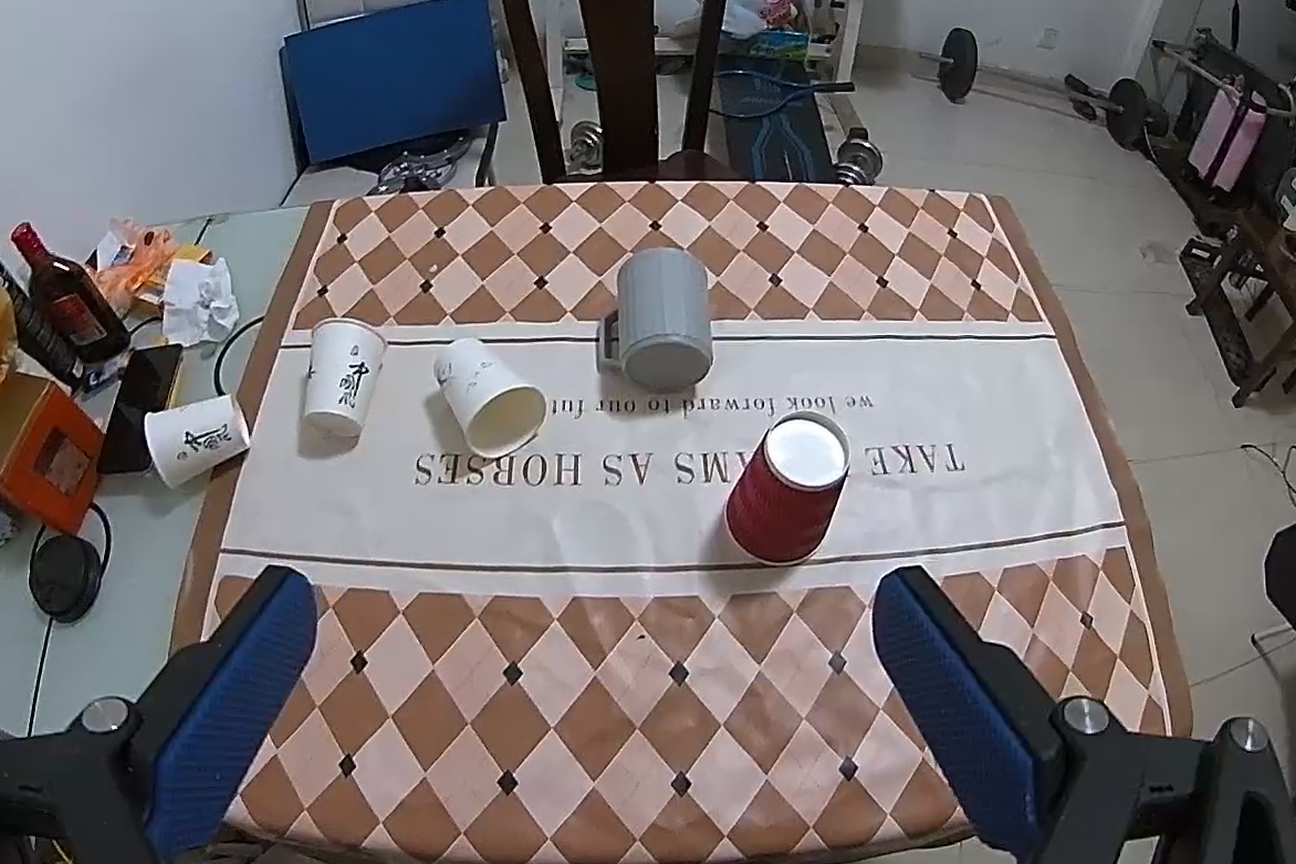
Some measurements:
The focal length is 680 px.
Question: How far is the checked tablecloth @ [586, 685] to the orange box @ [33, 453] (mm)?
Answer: 534 millimeters or so.

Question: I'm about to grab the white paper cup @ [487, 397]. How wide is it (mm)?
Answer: Maybe 62 millimeters.

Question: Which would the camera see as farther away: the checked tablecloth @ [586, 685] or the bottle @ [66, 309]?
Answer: The more distant is the bottle.

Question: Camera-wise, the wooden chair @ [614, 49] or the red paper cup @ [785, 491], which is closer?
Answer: Pretty sure it's the red paper cup.

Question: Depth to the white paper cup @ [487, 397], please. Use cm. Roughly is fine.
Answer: About 52 centimeters from the camera.

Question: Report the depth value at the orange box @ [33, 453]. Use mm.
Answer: It's roughly 469 millimeters from the lens.

